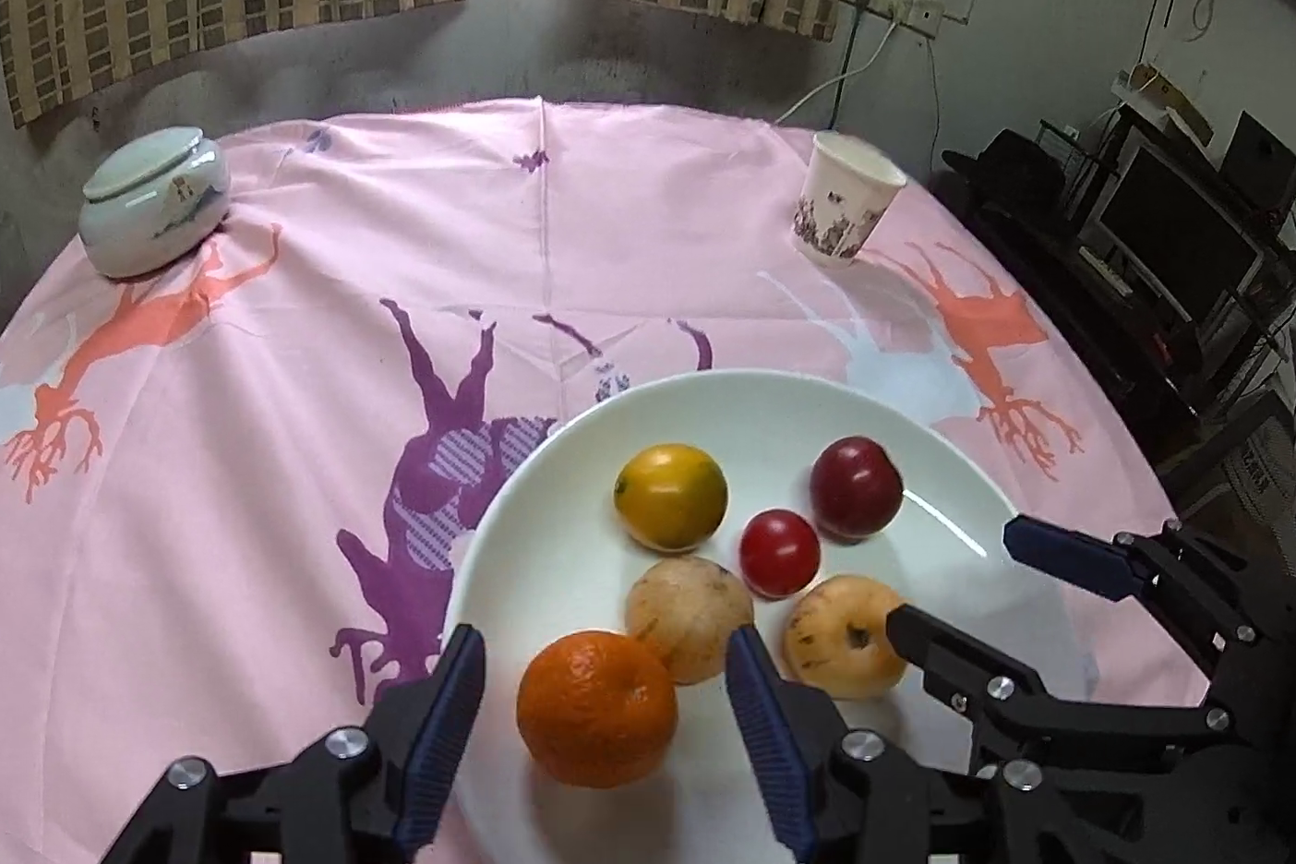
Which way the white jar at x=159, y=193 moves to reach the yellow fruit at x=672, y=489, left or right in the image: right.
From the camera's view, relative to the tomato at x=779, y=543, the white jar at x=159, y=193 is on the left.
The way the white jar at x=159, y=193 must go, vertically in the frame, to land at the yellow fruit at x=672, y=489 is down.
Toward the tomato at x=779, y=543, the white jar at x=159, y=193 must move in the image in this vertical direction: down.
